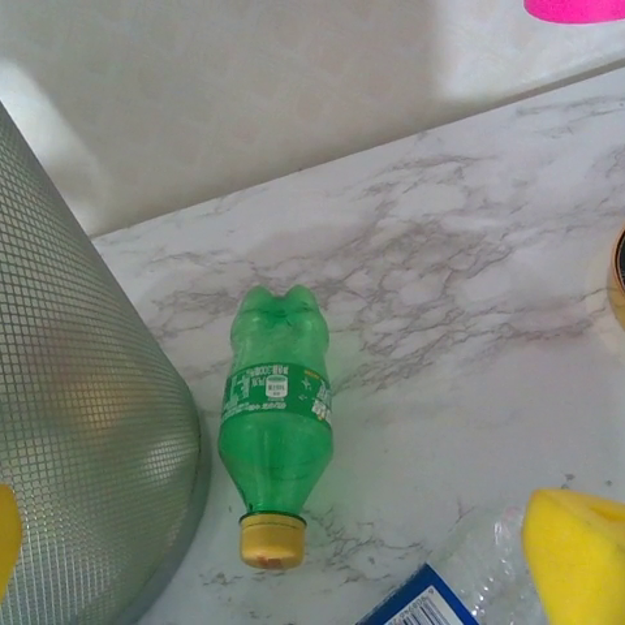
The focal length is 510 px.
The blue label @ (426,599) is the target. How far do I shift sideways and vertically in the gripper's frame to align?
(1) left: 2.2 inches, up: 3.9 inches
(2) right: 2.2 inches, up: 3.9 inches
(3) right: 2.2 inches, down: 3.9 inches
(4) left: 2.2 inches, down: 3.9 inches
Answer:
3
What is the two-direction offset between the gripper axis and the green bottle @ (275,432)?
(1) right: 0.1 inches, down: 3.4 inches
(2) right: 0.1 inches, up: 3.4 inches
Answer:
1
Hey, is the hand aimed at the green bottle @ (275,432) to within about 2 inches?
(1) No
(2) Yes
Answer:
1
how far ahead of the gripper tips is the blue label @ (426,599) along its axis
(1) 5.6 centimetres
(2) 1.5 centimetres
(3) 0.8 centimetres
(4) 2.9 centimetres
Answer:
1
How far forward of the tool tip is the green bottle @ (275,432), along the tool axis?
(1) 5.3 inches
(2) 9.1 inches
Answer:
1
